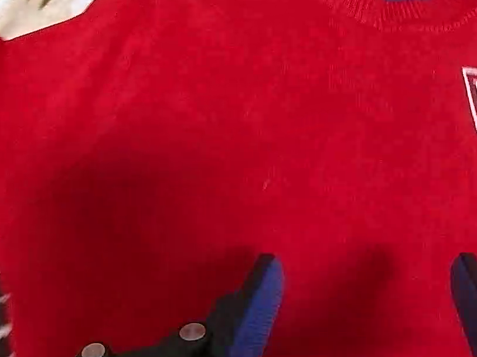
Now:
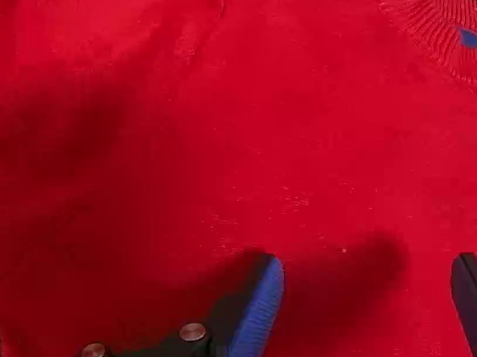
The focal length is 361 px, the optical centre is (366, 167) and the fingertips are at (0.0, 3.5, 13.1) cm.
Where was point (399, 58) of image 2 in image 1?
[326, 28]
